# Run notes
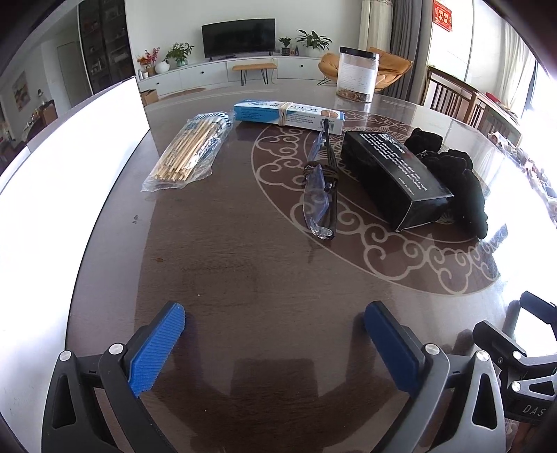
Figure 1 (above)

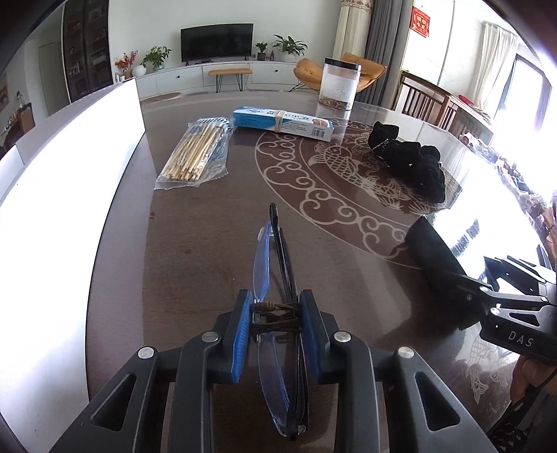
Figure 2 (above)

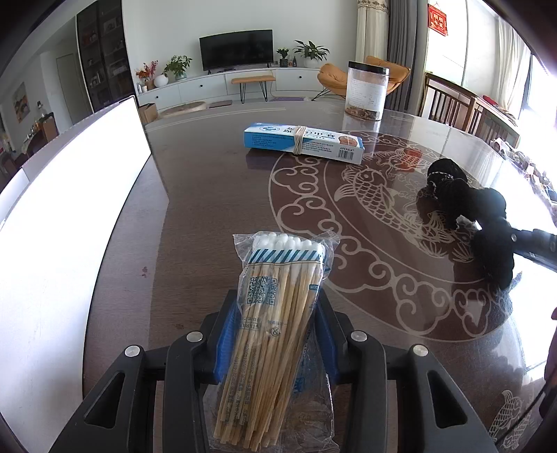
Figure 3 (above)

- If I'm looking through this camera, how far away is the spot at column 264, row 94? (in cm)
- approx. 211.3 centimeters
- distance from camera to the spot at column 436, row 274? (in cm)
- approx. 13.3 centimeters
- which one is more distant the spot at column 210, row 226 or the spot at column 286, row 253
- the spot at column 210, row 226
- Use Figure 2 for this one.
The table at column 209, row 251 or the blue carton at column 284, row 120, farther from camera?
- the blue carton
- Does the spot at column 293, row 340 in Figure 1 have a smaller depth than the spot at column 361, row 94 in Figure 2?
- yes
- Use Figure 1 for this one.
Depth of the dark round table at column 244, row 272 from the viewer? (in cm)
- approx. 13.1 centimeters
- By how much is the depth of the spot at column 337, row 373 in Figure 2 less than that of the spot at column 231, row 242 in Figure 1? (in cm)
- 7.8 centimeters
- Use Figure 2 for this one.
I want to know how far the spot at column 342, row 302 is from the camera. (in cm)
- approx. 13.4 centimeters
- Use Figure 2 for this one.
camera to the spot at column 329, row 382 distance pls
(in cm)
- approx. 6.6 centimeters
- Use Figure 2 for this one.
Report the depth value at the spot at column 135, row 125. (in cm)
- approx. 22.8 centimeters
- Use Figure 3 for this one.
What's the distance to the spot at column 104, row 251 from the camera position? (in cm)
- approx. 15.5 centimeters
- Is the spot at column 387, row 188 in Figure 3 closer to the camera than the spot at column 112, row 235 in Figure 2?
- no
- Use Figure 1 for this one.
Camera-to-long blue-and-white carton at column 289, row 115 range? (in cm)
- approx. 23.3 centimeters
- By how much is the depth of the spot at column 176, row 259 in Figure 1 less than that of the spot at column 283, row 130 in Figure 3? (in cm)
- 9.2 centimeters
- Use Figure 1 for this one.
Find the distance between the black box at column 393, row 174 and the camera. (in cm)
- approx. 13.6 centimeters
